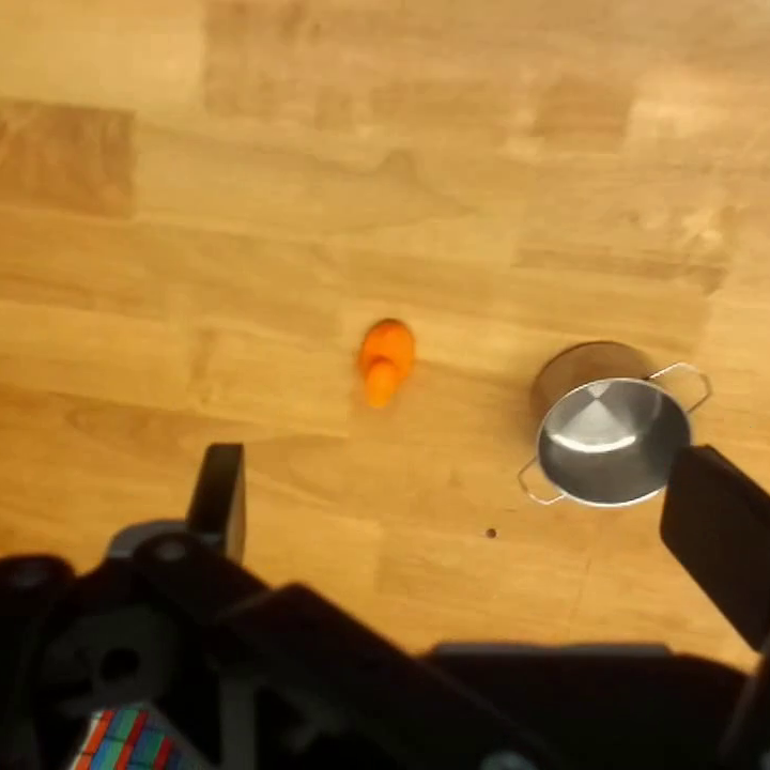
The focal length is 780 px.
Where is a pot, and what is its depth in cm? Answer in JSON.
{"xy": [616, 431], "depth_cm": 54.4}
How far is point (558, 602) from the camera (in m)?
0.64
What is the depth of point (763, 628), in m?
0.13
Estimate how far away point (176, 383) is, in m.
0.62
